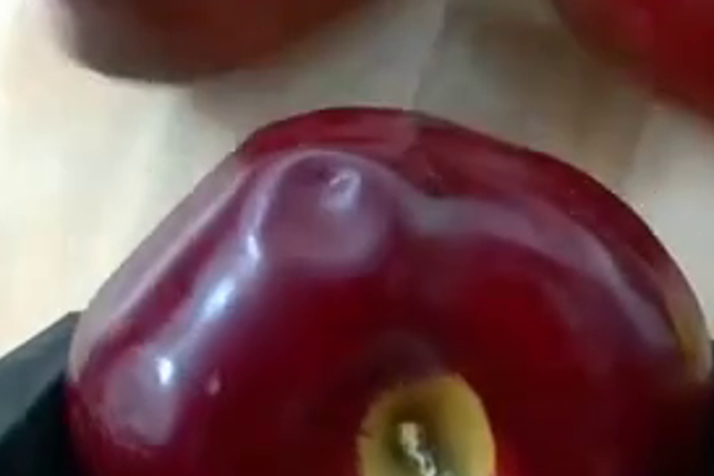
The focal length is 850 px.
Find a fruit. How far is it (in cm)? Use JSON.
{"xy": [401, 307], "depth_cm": 7.3}
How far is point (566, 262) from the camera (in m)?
0.075
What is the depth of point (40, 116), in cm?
18.9
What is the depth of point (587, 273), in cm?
7.5
